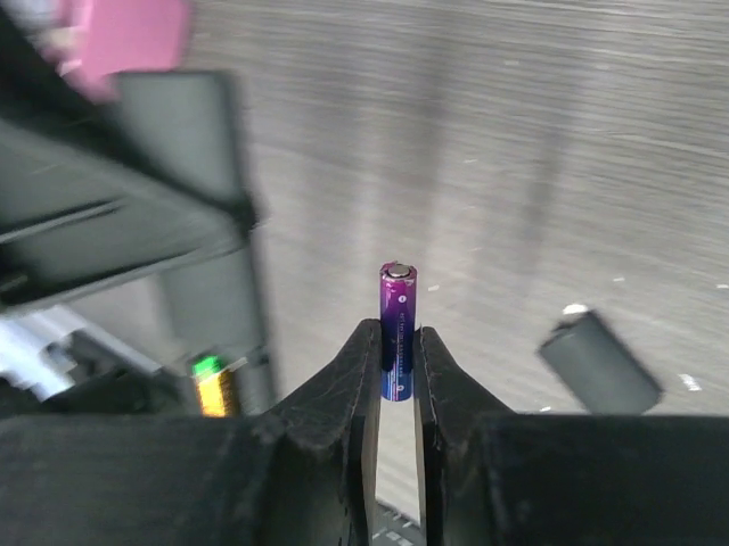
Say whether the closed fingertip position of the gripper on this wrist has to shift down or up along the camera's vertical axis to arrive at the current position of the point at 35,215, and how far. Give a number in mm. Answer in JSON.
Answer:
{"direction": "up", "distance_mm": 35}

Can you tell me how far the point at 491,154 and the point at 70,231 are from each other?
19.4cm

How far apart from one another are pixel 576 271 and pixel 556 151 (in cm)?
6.2

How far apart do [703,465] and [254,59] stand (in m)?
0.35

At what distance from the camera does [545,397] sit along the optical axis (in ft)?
0.89

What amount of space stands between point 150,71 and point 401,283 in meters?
0.10

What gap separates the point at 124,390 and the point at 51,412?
59mm

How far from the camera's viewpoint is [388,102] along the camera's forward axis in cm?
28.6

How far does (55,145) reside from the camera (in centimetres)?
14.8

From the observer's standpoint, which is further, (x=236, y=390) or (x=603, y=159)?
(x=603, y=159)

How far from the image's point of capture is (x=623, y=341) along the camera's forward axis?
0.24m

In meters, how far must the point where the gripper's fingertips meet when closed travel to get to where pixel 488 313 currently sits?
0.14

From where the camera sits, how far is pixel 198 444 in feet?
0.11

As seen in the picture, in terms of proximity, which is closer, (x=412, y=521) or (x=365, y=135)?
(x=365, y=135)

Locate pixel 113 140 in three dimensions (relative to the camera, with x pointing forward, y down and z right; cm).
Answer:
(15.9, -4.1, -7.7)

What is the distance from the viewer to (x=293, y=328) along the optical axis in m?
0.37

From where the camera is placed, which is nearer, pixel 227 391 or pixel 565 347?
pixel 227 391

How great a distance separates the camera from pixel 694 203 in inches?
8.31

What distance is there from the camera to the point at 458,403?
0.269 feet

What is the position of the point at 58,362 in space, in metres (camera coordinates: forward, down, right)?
(0.564, 0.098, -0.331)

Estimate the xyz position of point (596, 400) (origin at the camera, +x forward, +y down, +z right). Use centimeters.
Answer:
(25.0, 6.8, 12.3)

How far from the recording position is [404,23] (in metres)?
0.27

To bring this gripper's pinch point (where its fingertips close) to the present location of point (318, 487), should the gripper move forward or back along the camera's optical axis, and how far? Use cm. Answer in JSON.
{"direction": "back", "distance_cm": 9.9}

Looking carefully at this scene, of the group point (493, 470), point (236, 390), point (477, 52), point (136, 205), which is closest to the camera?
point (493, 470)

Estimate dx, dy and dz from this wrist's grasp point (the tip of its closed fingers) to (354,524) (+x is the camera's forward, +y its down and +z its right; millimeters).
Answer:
(-81, 17, -12)

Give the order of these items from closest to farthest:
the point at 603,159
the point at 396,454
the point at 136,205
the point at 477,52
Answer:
1. the point at 136,205
2. the point at 603,159
3. the point at 477,52
4. the point at 396,454

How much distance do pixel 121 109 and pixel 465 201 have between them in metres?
0.18
